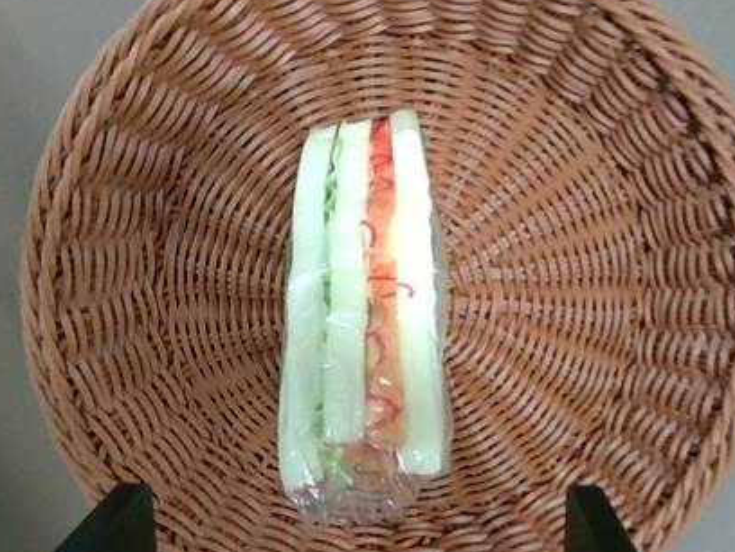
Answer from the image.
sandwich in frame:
Yes
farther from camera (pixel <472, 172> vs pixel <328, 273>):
Pixel <472, 172>
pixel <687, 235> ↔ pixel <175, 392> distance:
231 millimeters
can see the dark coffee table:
No
